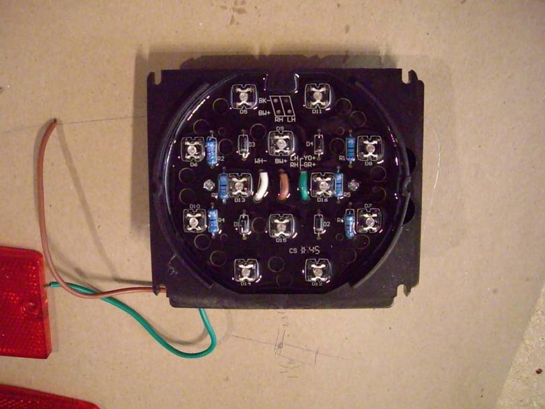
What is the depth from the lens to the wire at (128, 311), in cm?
21.1
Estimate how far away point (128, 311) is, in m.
0.206
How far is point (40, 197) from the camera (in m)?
0.195
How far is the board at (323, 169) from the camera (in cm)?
18.2
